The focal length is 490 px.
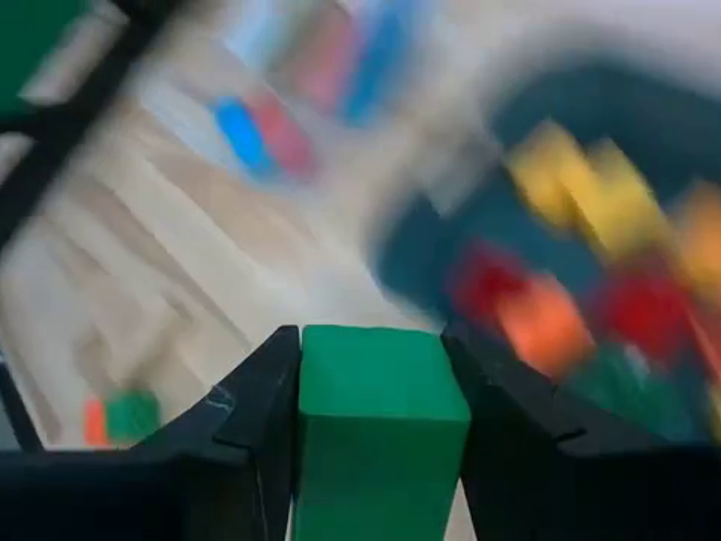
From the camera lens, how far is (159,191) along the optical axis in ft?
1.40

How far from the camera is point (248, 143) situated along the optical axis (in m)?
0.39

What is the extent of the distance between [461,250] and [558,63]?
4.02 inches

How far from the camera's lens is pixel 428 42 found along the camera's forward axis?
0.35 meters

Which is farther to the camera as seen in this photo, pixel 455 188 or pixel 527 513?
pixel 455 188

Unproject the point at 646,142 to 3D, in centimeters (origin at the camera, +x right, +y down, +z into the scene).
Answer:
(13.6, -6.1, 23.9)

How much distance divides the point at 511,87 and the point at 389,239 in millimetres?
92

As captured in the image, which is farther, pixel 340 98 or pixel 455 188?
pixel 340 98

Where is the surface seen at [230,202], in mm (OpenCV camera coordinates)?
(-104, -55, 385)

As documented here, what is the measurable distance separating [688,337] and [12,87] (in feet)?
5.18

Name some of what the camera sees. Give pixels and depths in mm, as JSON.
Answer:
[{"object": "green block", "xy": [380, 436], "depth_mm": 81}]

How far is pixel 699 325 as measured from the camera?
21.5 centimetres

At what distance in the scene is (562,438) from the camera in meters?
0.06

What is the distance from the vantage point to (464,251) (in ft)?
0.91

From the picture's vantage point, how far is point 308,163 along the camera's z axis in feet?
1.20

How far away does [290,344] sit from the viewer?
0.09 meters

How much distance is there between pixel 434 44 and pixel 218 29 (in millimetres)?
238

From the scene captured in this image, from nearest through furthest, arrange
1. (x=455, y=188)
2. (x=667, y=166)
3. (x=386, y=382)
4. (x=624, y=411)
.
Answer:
(x=386, y=382) → (x=624, y=411) → (x=667, y=166) → (x=455, y=188)
